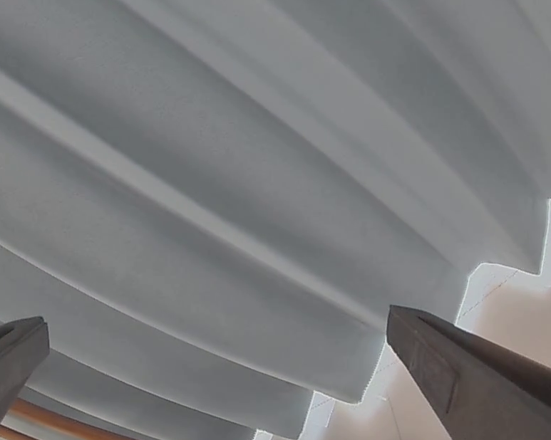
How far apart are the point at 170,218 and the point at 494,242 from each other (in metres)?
0.495

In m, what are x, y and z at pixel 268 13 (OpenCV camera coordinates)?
(-0.003, -0.188, 0.308)

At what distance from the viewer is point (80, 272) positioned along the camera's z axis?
45.8 centimetres

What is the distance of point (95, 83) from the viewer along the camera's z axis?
1.098 feet

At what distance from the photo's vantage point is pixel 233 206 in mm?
433

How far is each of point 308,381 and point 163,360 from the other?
25.9cm

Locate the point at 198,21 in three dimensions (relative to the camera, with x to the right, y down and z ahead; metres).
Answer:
(-0.075, -0.198, 0.331)

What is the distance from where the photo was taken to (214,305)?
561 millimetres

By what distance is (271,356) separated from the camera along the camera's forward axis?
24.51 inches

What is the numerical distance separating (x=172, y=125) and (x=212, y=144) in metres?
0.053

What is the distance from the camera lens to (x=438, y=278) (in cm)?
62.6

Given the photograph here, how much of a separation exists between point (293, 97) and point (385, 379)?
1.957ft

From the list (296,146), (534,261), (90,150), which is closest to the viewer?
(90,150)

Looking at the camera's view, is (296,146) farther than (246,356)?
No

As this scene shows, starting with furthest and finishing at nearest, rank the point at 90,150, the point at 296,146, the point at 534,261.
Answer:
the point at 534,261 > the point at 296,146 > the point at 90,150

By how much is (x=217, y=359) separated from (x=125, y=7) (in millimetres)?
598

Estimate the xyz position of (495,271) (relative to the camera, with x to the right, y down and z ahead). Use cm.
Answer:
(40.0, 10.5, 64.3)

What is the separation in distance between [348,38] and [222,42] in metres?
0.129

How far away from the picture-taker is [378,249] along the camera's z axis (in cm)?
56.0

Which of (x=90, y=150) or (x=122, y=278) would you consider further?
(x=122, y=278)

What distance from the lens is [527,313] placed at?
1.886 feet

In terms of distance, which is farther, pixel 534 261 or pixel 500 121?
pixel 534 261

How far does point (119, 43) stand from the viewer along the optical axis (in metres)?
0.336
